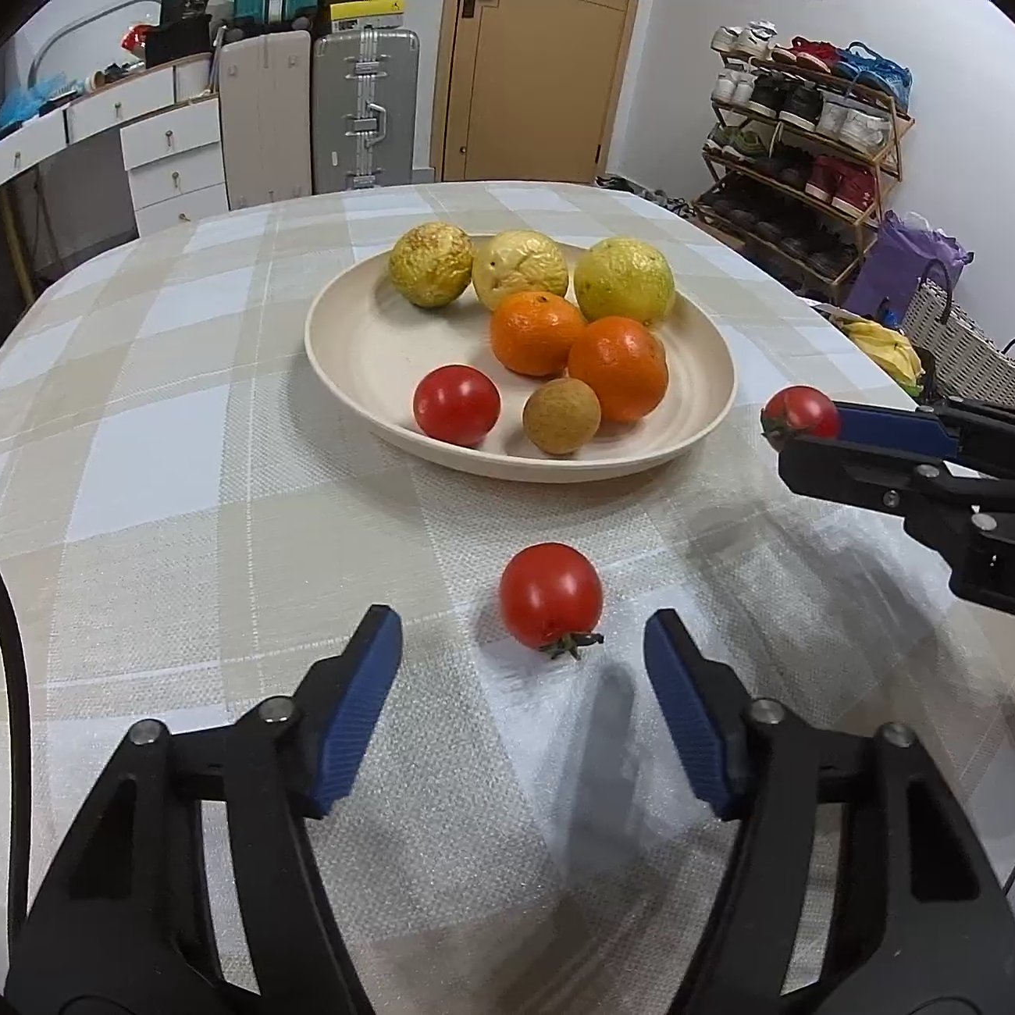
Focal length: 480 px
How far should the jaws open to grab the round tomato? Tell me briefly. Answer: Around 3.4 centimetres, I'd say.
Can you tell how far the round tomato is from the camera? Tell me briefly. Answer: It's roughly 14.3 centimetres from the lens.
